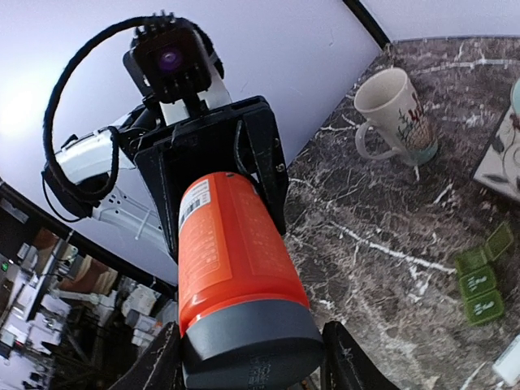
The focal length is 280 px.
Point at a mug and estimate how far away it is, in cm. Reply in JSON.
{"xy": [391, 107], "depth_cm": 32.0}
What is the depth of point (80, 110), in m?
0.565
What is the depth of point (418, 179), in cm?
38.0
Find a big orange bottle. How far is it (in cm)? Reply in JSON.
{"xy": [252, 336], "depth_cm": 7.0}
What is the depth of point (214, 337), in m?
0.072
